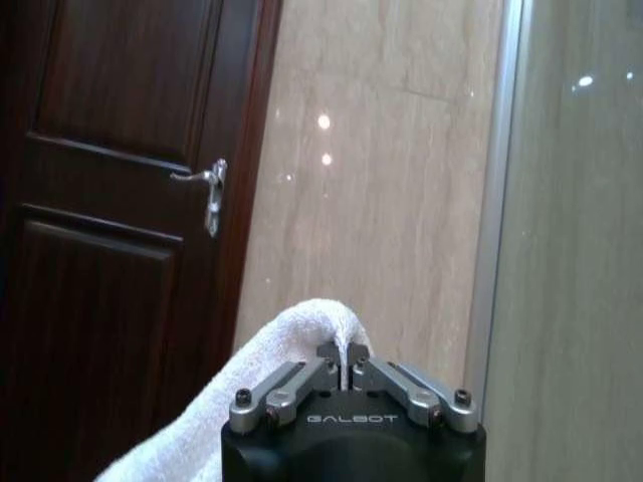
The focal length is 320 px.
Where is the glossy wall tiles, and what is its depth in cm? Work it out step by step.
Location: (392, 171)
Opposite edges: (259, 169), (482, 193)
Apparent size = √((482 − 259)² + (193 − 169)²) = 224 px
Actual size ≈ 53.6 cm
Distance from the camera = focal length × actual size ÷ apparent size = 320 × 53.6 ÷ 224 = 76.6 cm
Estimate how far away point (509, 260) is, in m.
0.721
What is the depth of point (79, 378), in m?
0.824
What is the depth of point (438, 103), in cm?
78.9
